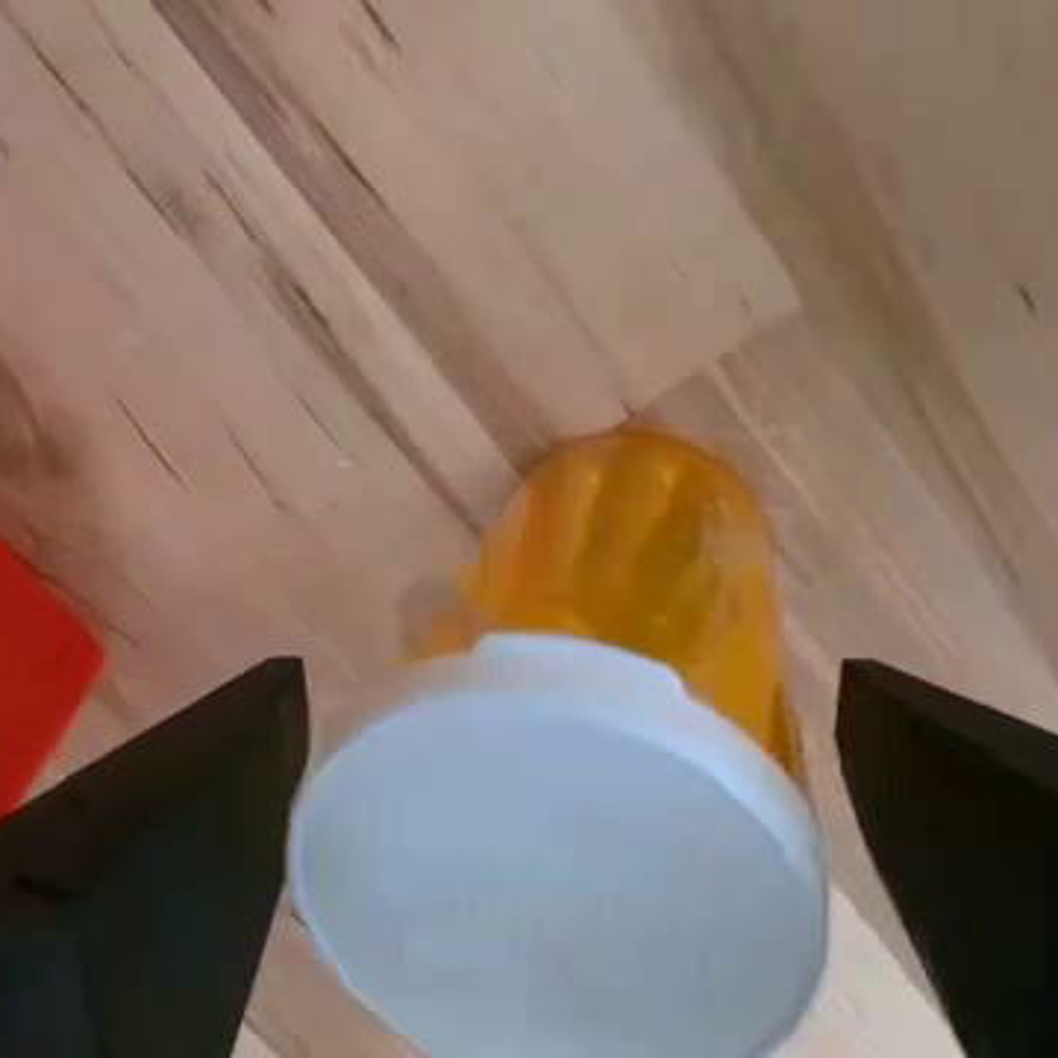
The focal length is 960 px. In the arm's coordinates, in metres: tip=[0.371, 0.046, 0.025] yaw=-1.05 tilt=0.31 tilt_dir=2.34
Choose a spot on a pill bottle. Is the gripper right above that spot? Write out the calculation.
Pill bottle: pixel (595, 768)
Where the gripper would land: (587, 694)
Error right in the image ≈ 0.007 m
Error up in the image ≈ 0.018 m, after correcting for the viewing angle (in raw pixels, the point is below the landing spot)
Image right, in the arm's axes = (cos(yaw), sin(yaw)) = (cos(-1.05), sin(-1.05)) = (0.498, -0.867)
Image up, in the arm's axes = (-sin(yaw), cos(yaw)) = (0.867, 0.498)
Move = error right × image right + error up × image up = 0.007 × (0.498, -0.867) + 0.018 × (0.867, 0.498) = (0.019, 0.003) m
Target = tip + move = (0.371, 0.046) + (0.019, 0.003) = (0.390, 0.049) m
Distance to move = √(0.019² + 0.003²) = 0.019 m
Lined up (within 0.02 m)? 0.019 < 0.02, so yes
